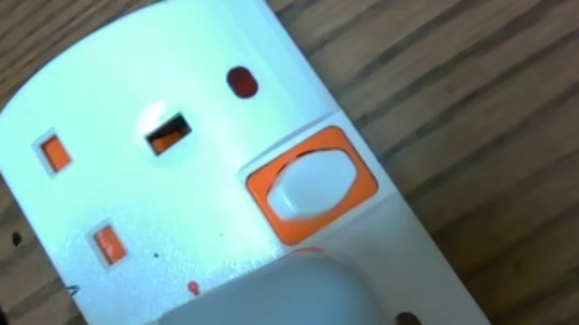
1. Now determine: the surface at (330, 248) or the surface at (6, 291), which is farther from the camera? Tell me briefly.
The surface at (6, 291) is further away.
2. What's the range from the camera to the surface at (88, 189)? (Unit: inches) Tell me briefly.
The depth is 4.5 inches.
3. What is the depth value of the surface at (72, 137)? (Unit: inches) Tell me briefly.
About 4.5 inches from the camera.
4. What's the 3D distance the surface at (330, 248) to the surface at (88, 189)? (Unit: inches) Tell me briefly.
Looks like 1.9 inches.
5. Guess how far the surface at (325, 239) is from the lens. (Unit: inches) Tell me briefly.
Somewhere near 4.3 inches.
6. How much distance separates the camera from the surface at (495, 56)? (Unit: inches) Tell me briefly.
5.2 inches or so.
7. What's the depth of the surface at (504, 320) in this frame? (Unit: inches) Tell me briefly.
The surface at (504, 320) sits about 5.0 inches away.
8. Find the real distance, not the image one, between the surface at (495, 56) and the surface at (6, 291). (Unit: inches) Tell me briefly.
Best guess: 5.1 inches.
